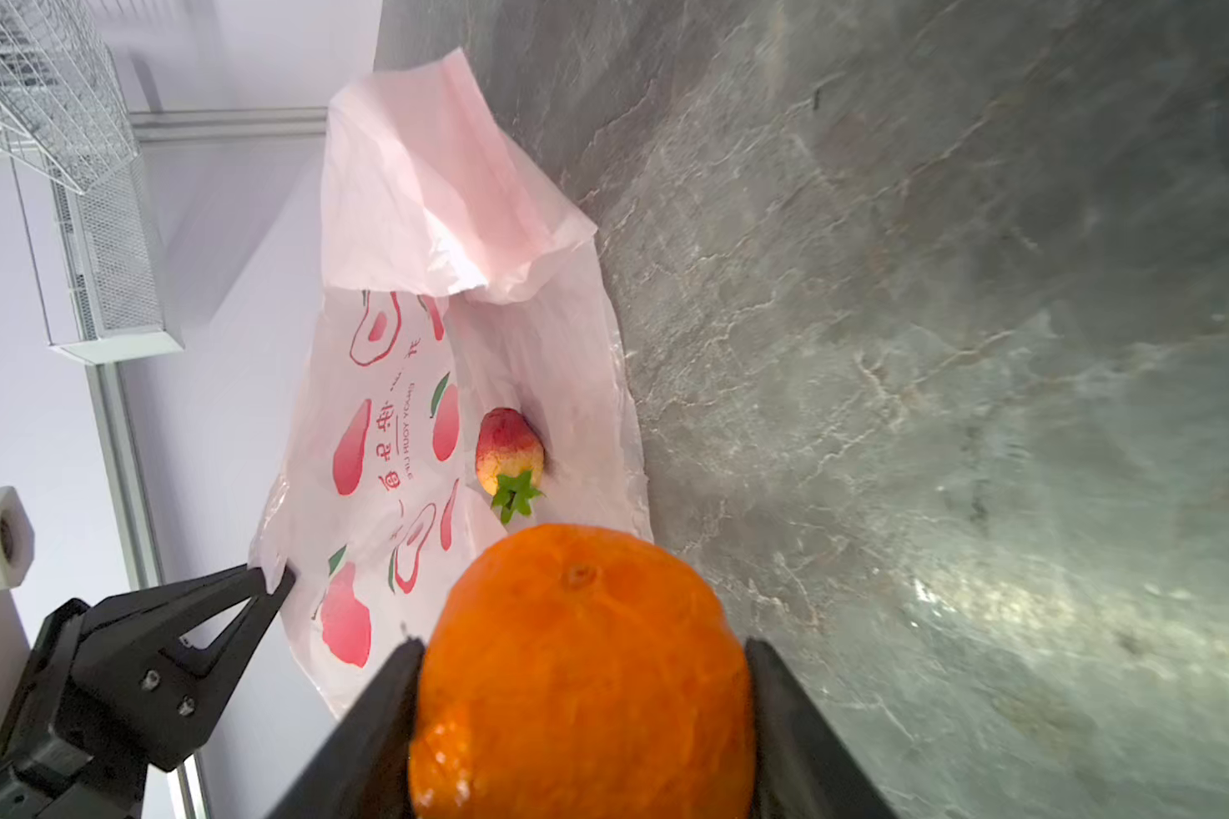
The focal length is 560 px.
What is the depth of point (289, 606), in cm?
27.1
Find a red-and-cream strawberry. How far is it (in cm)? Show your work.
Position in the image: (511, 458)
Opposite edges: (475, 466), (545, 466)
Size in the image = 545 - 475 = 70 px
Actual size ~ 5.0 cm
Distance = focal length * actual size / size in the image = 560 * 5.0 / 70 = 40.0 cm
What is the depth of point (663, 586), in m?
0.087
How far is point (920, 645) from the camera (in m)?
0.171
